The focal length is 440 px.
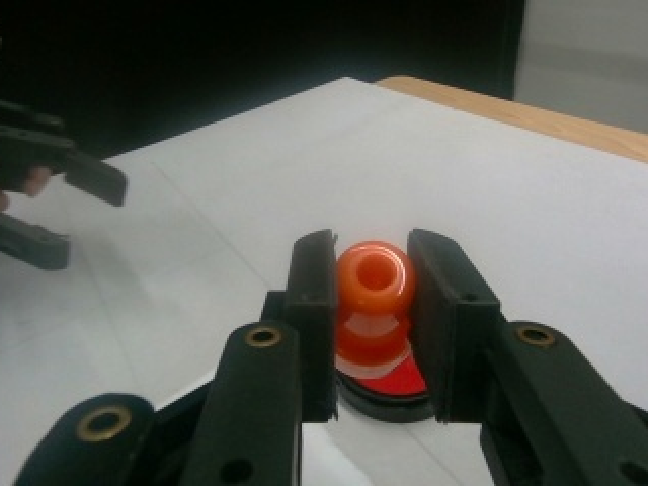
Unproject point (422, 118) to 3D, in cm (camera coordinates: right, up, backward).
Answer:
(10.5, 13.2, -46.6)

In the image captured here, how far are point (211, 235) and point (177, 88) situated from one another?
36.6cm

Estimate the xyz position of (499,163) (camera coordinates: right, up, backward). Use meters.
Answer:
(0.149, 0.068, -0.371)

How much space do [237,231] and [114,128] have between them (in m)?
0.34

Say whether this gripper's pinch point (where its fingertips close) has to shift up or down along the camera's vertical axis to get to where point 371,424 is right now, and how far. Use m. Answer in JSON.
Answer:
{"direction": "down", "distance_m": 0.076}

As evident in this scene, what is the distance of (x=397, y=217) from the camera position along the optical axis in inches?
12.84

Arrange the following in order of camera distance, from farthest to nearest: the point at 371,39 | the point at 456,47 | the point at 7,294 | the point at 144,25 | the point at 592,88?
the point at 592,88 > the point at 456,47 > the point at 371,39 > the point at 144,25 > the point at 7,294

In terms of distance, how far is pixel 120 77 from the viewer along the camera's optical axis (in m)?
0.56

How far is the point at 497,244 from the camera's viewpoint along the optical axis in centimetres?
28.7

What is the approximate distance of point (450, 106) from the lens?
0.52m

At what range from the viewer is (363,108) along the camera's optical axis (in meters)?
0.51

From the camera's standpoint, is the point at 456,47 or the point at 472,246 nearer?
the point at 472,246

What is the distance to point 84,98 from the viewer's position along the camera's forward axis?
1.756 feet

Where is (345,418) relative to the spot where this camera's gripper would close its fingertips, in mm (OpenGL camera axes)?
(-1, -75, -92)

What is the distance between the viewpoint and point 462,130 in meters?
0.43

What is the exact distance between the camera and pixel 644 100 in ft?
4.37

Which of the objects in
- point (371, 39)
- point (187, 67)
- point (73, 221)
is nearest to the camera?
point (73, 221)

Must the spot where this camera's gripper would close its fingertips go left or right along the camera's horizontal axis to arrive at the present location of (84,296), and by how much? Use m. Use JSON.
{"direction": "left", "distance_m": 0.174}

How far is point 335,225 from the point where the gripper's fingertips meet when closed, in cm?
21.7

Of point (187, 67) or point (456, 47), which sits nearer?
point (187, 67)

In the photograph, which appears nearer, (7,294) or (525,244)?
(525,244)

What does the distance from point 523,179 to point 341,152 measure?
16.7cm

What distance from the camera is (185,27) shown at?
23.56 inches

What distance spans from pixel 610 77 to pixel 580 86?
0.302 feet

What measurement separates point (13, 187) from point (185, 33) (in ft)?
1.32

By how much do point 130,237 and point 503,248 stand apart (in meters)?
0.28

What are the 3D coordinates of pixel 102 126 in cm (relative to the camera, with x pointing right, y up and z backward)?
(-27.9, 14.7, -55.9)
